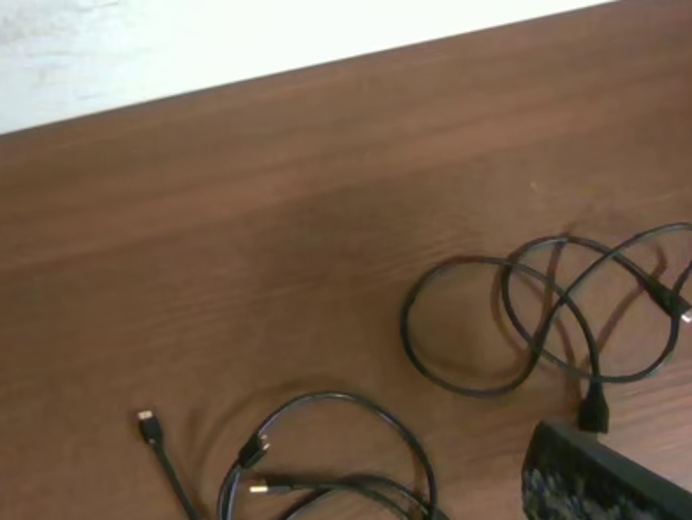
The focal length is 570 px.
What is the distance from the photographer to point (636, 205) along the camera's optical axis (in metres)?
0.596

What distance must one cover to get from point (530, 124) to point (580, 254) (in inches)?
5.77

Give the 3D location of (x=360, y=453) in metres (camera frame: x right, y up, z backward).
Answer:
(0.009, -0.154, -0.466)

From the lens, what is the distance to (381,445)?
18.54 inches

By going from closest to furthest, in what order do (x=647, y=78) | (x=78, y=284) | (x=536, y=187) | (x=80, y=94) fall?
(x=78, y=284)
(x=80, y=94)
(x=536, y=187)
(x=647, y=78)

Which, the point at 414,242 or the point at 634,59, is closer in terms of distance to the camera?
the point at 414,242

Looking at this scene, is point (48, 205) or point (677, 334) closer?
point (48, 205)

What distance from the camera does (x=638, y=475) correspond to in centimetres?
8.0

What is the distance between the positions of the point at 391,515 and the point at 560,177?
35.9 cm

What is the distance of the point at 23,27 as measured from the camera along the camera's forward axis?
42.7cm

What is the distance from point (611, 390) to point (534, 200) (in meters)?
0.183

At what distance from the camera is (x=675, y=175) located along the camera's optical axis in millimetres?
617

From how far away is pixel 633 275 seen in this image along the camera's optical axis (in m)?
0.565

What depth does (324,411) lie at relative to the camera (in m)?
0.474

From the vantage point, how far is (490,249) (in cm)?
55.4

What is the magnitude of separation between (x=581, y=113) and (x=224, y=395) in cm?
46.4

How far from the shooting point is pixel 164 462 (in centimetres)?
43.5

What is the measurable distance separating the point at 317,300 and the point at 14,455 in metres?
0.278

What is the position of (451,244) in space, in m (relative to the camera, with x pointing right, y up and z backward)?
(0.095, 0.015, -0.550)

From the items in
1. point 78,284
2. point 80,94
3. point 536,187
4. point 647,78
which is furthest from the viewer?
point 647,78

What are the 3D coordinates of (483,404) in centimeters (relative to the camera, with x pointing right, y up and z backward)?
(11.1, -11.9, -49.7)

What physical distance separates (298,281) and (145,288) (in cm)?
13.7
